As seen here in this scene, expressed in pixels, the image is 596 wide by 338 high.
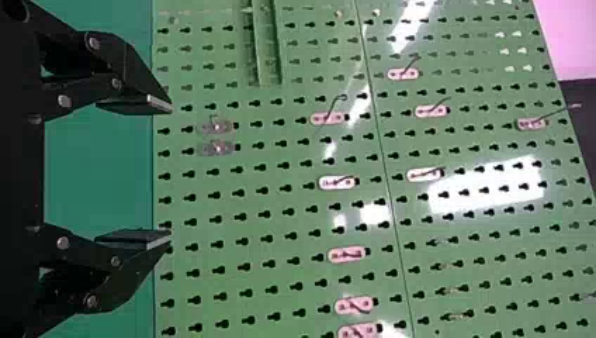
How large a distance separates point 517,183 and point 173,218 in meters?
0.75

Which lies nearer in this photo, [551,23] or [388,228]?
[388,228]

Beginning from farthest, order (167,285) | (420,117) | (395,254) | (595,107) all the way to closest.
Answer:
(595,107), (420,117), (395,254), (167,285)

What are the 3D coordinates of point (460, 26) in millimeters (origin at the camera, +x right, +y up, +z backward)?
(411, 365, -759)

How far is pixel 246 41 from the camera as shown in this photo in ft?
2.30

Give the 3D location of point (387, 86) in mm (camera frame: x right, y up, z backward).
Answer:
(210, 197, -706)

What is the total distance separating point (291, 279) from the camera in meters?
0.59

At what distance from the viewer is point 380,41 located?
28.80 inches

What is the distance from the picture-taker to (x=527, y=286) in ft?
2.06

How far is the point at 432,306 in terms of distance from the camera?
0.60 m

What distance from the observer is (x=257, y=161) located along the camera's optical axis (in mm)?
638

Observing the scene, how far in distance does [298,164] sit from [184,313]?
1.179 feet

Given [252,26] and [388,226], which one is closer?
[388,226]

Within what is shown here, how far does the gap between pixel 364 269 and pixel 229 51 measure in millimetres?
558

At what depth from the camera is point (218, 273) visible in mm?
583

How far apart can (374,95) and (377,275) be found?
0.40 m

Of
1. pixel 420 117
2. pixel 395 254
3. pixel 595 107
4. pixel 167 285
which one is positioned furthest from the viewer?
pixel 595 107

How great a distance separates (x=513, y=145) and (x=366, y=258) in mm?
453

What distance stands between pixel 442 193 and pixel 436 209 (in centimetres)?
4.5

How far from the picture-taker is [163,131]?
0.65 metres

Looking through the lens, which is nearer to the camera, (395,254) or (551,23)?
(395,254)

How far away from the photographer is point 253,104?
0.68 meters

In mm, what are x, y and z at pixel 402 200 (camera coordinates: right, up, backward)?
(230, -64, -662)
